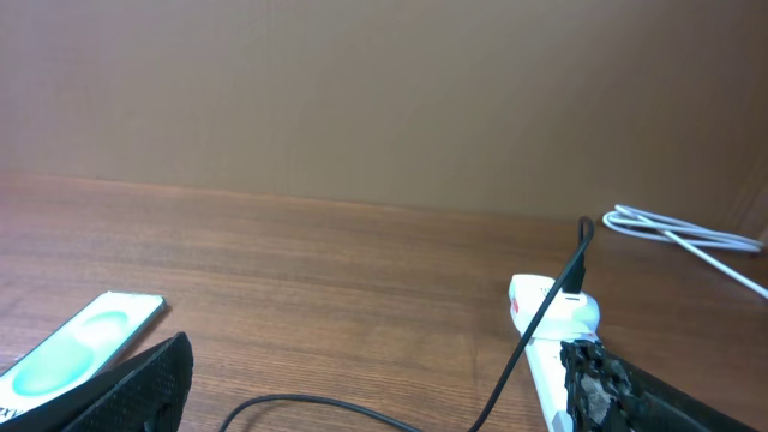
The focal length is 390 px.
> In the left-right direction, how far is the phone from the fingers?
Left by 25.1 cm.
> would 30 cm of forward travel leave the gripper short of the phone
No.
